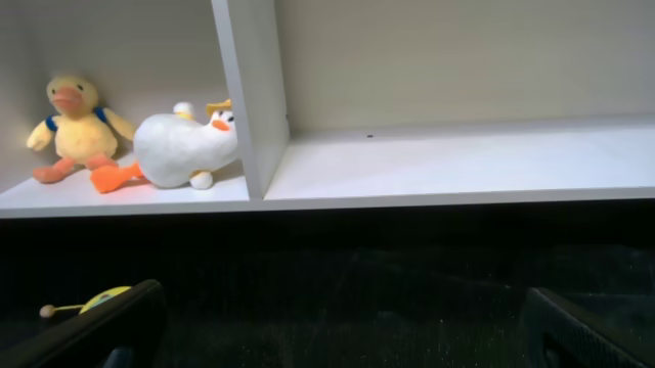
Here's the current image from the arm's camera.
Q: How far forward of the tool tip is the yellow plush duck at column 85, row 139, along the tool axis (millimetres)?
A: Estimated 309 millimetres.
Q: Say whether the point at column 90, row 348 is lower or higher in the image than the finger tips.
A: The point at column 90, row 348 is lower in the image.
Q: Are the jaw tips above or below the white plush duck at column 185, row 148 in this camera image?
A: In the camera image, the jaw tips are below the white plush duck at column 185, row 148.
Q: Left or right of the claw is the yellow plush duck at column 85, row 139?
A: Left, no doubt.
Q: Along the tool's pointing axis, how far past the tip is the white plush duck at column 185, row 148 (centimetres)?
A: Estimated 23.3 centimetres.
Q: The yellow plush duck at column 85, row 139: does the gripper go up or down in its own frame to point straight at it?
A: Move down.
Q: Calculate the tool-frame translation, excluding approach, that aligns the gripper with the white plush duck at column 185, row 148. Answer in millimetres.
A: It's 143 millimetres to the left and 49 millimetres down.
